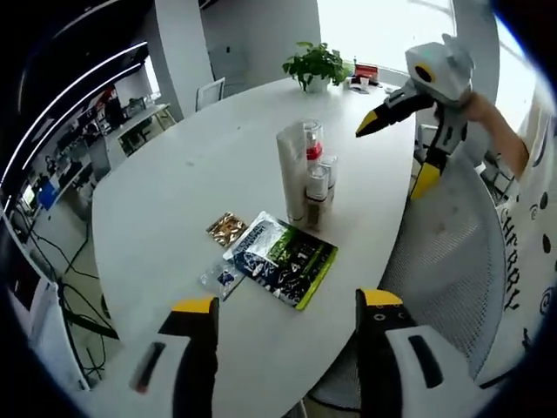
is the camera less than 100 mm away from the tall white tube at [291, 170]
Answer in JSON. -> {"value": false}
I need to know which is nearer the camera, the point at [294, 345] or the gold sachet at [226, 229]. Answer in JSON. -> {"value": "point at [294, 345]"}
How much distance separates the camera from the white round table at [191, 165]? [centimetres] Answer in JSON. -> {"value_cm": 51.6}
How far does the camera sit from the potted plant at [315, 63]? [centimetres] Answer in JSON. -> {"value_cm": 75.9}
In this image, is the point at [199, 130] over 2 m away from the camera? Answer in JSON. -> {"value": false}
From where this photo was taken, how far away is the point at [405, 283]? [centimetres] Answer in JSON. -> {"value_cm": 22.9}
